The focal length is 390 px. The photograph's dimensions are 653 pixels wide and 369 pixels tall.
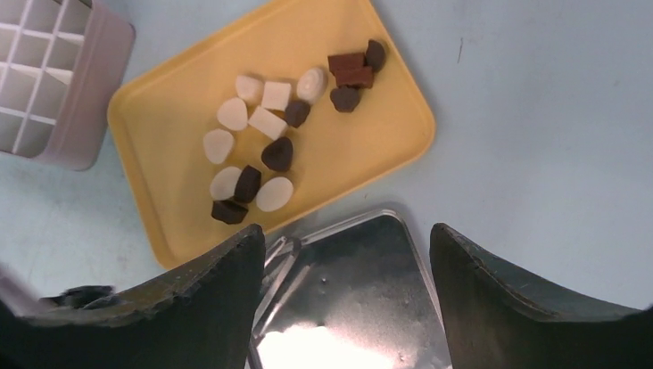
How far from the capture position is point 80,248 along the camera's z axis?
0.434 meters

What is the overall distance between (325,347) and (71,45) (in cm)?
40.9

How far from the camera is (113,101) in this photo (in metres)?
0.434

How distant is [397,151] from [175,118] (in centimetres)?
24.3

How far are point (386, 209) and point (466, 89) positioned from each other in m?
0.136

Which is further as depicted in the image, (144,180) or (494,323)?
(144,180)

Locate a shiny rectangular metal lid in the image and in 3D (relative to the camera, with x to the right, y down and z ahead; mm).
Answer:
[350, 308], at (22, 114, 352)

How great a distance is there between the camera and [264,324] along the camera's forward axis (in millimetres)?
370

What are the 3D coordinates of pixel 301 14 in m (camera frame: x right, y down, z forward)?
(-0.025, -0.179, 0.405)

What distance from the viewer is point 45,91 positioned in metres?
0.416

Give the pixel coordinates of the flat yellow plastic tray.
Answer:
(367, 140)

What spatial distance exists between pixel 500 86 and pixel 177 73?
33.8cm

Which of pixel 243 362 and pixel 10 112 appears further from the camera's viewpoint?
pixel 10 112

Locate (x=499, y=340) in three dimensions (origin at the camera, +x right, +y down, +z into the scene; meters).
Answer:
(0.037, 0.033, 0.079)

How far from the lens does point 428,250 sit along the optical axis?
0.343 m

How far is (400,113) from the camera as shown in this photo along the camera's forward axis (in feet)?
1.195

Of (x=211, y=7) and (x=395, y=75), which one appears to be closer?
(x=395, y=75)

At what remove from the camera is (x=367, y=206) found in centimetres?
36.3

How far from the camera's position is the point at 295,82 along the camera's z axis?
15.55 inches
